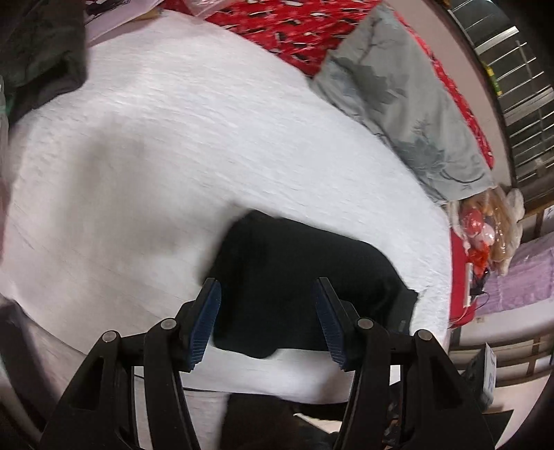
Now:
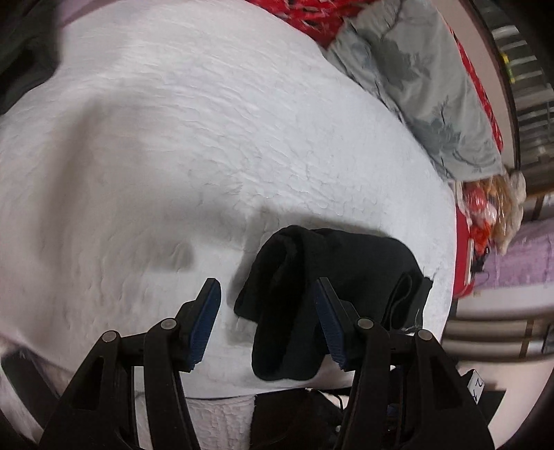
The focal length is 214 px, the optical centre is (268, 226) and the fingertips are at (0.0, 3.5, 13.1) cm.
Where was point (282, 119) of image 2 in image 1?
[256, 135]
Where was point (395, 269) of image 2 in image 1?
[370, 272]
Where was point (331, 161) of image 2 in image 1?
[302, 171]
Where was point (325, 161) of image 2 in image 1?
[295, 171]
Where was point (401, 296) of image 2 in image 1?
[377, 301]
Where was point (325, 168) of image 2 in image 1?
[295, 177]
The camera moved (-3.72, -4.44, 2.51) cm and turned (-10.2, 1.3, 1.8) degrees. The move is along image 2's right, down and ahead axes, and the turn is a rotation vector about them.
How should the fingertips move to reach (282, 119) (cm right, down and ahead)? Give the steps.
Same point in image 1: (256, 135)
Lens distortion: small
With the camera's turn undone = (256, 135) rotated by (10.2, -1.3, -1.8) degrees = (246, 86)
Disparity in x = 246 - 282 = -36 px
Pixels from centre = 246 - 268 = -22 px
Depth = (focal length · move right - pixels from centre · move ahead) / disparity = (214 · (-3.72) - (-22) · 2.51) / (-36) = (-796.08 - (-55.22)) / (-36) = -740.86 / (-36) = 20.6 cm
Right of the camera ≈ 1.5 cm
Down from the camera ≈ -11.4 cm
From the fingertips = (right, down, depth) - fingertips = (1.5, -11.4, 20.6) - (0.0, 3.5, 13.1) = (1.5, -14.9, 7.5) cm
Between the fingers? no
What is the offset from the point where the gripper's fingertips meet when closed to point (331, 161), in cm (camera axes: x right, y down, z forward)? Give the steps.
Same point in image 1: (302, 171)
Lens distortion: too large to triangulate
Depth ≈ 22.5 cm
Right of the camera ≈ 7.1 cm
Down from the camera ≈ -7.4 cm
From the fingertips = (right, down, depth) - fingertips = (7.1, -7.4, 22.5) - (0.0, 3.5, 13.1) = (7.1, -10.9, 9.4) cm
Between the fingers? no
